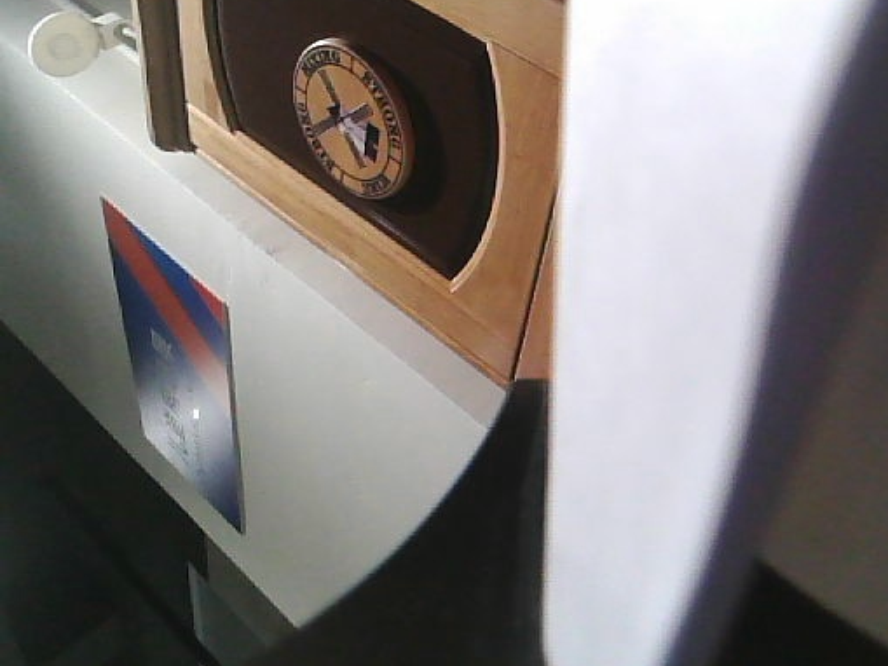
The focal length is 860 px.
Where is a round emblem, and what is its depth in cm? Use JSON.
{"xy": [355, 121], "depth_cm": 89.1}
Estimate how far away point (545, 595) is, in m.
0.083
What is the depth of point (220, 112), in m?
1.080
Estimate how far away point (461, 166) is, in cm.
82.3
